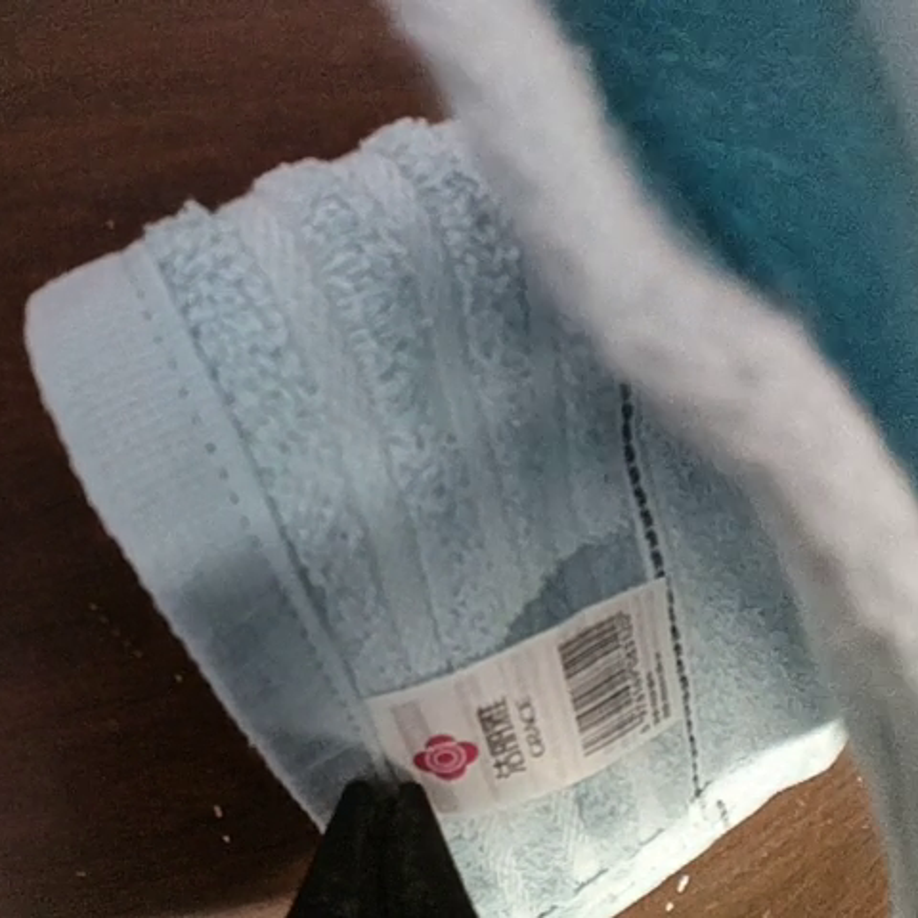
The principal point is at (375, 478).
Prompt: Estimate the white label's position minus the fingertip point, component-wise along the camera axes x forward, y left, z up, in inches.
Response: [0.0, -0.7, 0.5]

